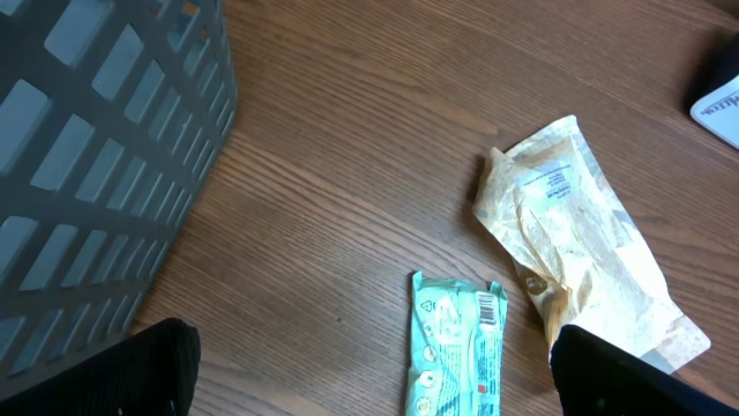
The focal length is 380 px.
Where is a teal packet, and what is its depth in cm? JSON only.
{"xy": [457, 319], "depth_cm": 29.5}
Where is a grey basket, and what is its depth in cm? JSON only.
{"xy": [119, 93], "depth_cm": 14.1}
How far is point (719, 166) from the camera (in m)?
0.37
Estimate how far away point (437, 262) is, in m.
0.32
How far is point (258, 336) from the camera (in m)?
0.30
